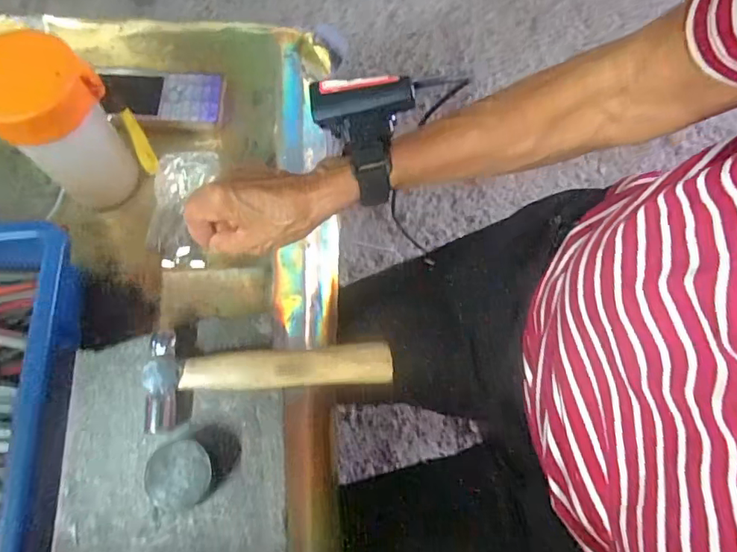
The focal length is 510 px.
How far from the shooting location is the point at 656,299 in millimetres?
250

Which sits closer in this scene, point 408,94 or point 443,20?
point 408,94

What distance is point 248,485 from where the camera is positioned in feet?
0.997

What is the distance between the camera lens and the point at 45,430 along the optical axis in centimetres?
31.6

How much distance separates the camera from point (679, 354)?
240 millimetres

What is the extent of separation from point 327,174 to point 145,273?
170mm

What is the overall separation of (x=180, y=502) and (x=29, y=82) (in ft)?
0.870

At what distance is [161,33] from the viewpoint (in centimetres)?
47.6

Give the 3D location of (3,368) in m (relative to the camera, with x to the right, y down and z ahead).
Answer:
(-0.244, 0.062, 0.330)

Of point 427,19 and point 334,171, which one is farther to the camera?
point 427,19

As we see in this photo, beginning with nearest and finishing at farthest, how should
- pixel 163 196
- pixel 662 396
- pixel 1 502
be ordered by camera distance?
pixel 662 396
pixel 1 502
pixel 163 196

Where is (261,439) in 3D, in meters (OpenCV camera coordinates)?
(-0.067, 0.102, 0.315)

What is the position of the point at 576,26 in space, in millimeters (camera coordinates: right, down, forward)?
(494, -596, 1238)

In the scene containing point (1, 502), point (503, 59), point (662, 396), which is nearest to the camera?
point (662, 396)

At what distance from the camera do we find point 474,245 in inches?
19.01

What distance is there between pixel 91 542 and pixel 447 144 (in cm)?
32.6

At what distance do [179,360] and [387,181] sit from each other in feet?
0.597

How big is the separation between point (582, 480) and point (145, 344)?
28.0 centimetres

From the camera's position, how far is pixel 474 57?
120.0 cm

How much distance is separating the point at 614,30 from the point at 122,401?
1.381m

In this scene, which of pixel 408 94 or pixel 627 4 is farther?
pixel 627 4

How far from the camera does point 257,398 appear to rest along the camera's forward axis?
320mm

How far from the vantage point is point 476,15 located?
1.239 metres
